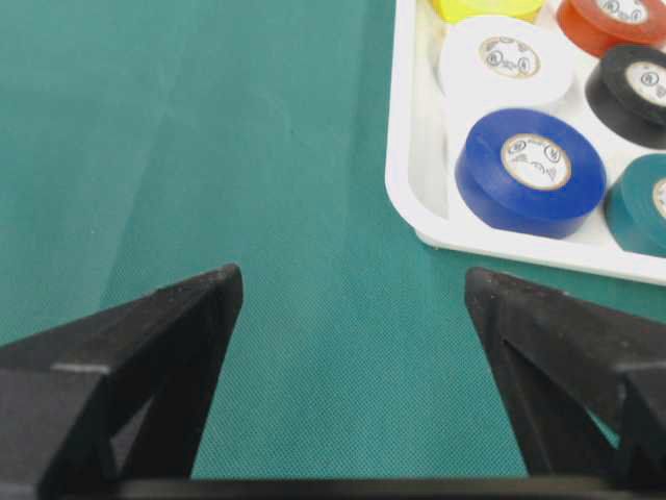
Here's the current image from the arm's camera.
1. camera to the spot at x=341, y=41 distance pls
Tell me briefly.
Around 41.1 centimeters.
2. What's the spatial distance between the spot at x=339, y=239 and the spot at x=542, y=233? Tell me briefly.
Roughly 10.2 centimeters in a straight line.
3. Which is the more distant of the spot at x=494, y=456 and the spot at x=542, y=233? Answer in a sentence.
That would be the spot at x=542, y=233.
4. Please estimate how far the spot at x=545, y=194 lies from the spot at x=341, y=41. Answer in a sentence.
It comes to 16.0 centimeters.
5. I want to know how far the spot at x=266, y=453 is from the camera. Tell me briefly.
Around 26.5 centimeters.
6. Let me know the depth of the spot at x=339, y=239. Tell me briefly.
About 32.9 centimeters.
7. Check: the spot at x=321, y=383 nearer than 69 centimeters to camera? (yes/no)
Yes
